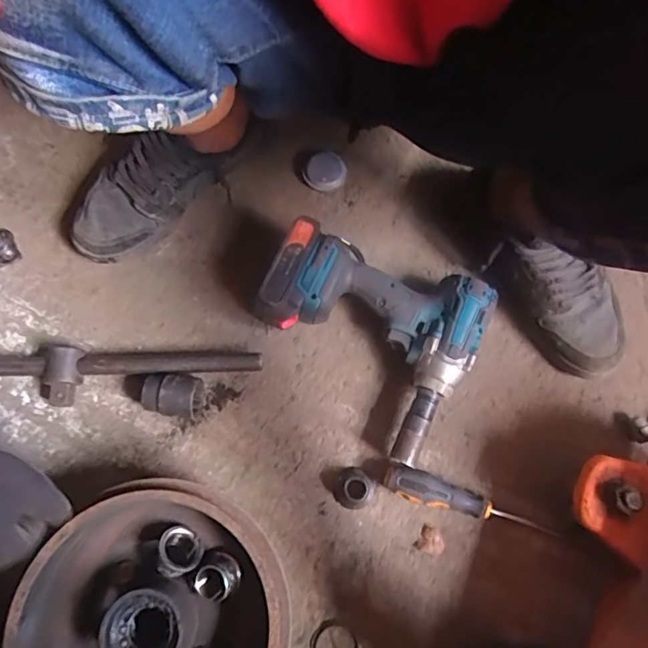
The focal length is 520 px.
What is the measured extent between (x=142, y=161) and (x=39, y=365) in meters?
0.241

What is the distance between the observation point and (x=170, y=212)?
57.3cm

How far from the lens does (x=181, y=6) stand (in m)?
0.231

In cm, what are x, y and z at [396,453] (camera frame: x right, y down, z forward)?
(7.3, 13.1, 52.2)

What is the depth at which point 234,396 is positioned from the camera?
1.853 ft

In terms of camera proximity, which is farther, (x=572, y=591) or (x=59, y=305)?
(x=59, y=305)

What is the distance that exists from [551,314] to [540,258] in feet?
0.213

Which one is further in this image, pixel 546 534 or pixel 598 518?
pixel 546 534

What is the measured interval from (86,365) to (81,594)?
21.7 cm

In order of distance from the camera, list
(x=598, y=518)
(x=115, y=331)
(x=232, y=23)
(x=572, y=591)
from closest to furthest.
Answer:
(x=232, y=23) → (x=598, y=518) → (x=572, y=591) → (x=115, y=331)

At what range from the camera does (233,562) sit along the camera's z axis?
0.464 m

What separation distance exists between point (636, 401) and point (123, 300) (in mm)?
587

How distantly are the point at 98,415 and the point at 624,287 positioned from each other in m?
0.620

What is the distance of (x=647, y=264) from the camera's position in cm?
26.2

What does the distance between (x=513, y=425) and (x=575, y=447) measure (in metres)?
0.068

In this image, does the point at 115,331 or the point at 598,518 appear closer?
the point at 598,518

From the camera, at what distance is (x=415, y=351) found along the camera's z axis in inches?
21.30

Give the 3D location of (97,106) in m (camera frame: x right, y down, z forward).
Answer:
(-0.117, -0.112, 0.267)

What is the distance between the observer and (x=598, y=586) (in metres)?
0.503

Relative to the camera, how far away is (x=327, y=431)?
22.01 inches

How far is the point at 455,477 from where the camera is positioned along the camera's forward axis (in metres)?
0.550

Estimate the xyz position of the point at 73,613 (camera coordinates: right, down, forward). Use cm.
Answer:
(-22.3, 25.8, 46.0)

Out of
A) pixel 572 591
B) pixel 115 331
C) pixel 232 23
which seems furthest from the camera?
pixel 115 331
